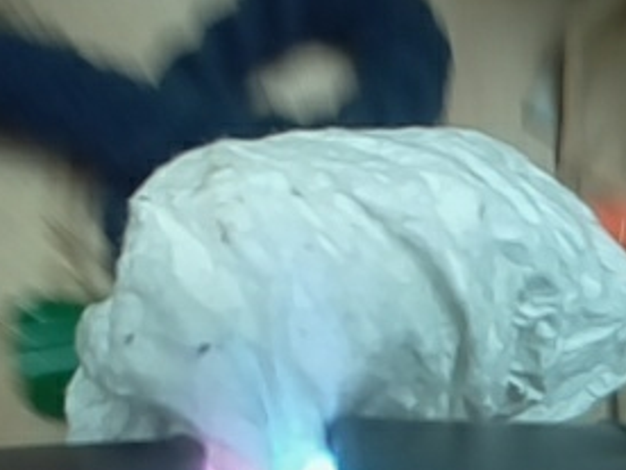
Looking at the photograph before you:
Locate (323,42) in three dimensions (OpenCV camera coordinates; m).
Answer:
(0.002, -0.038, 0.148)

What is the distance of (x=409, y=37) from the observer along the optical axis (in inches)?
5.74

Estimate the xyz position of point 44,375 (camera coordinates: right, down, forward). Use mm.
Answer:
(-48, 25, 131)

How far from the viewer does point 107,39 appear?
151mm

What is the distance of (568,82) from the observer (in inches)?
6.50

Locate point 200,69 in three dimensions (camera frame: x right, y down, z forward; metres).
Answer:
(-0.021, -0.032, 0.141)

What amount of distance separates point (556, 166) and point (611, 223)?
17 millimetres

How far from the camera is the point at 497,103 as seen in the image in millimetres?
163

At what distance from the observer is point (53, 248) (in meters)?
0.15

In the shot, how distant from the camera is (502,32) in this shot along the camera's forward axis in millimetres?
164

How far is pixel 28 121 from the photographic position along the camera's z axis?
12.6 centimetres

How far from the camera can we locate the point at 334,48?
0.15 m

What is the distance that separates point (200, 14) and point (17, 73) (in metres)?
0.04

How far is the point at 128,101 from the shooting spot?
125 millimetres
